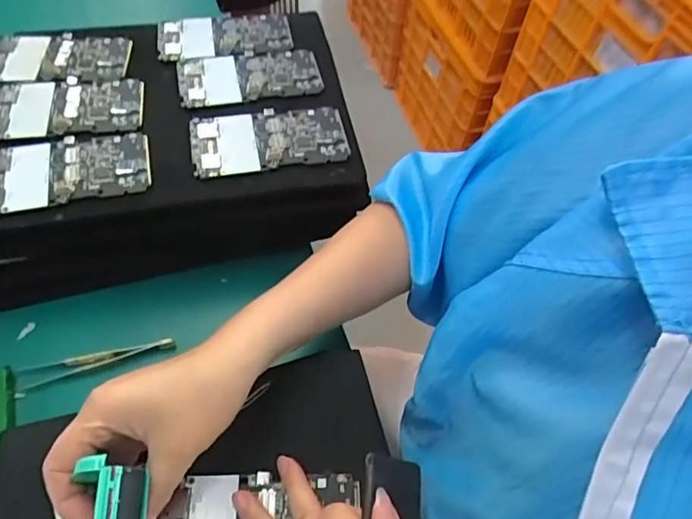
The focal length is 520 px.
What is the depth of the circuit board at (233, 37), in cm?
53.3
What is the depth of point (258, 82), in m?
0.495
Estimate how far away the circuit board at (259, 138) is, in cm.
45.7
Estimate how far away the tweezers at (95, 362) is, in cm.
44.6
